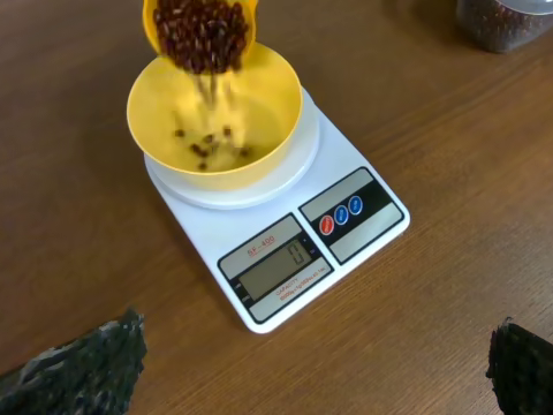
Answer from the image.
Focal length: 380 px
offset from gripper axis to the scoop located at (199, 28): left by 7.1 cm / up by 7.1 cm
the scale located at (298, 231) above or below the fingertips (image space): above
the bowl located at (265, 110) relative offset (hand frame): left by 4.7 cm / up by 0.9 cm / forward by 23.9 cm
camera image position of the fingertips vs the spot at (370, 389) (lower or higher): higher
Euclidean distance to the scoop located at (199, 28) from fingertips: 19.7 cm
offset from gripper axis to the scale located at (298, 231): left by 1.8 cm / down by 7.1 cm
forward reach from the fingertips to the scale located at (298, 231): 18.0 cm
